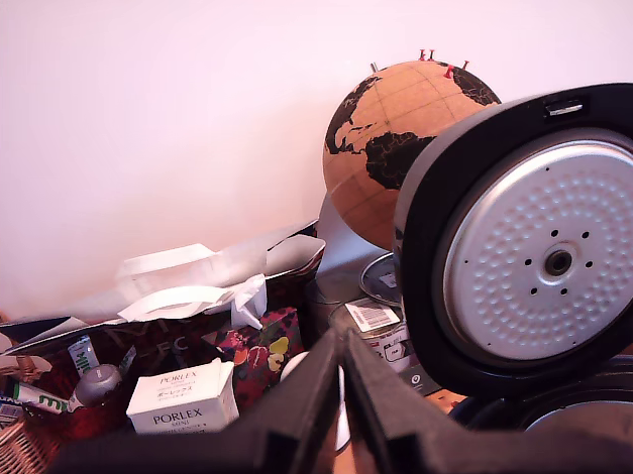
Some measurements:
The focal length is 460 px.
Going straight from the surface at (537,152) to the surface at (581,155) covers 2cm.
The distance between the lens and the surface at (489,154) is 21cm.
Of the two, the surface at (537,152) and the surface at (365,410), the farther is the surface at (537,152).
A straight line from the surface at (365,410) to the surface at (392,455) would be 2cm long.
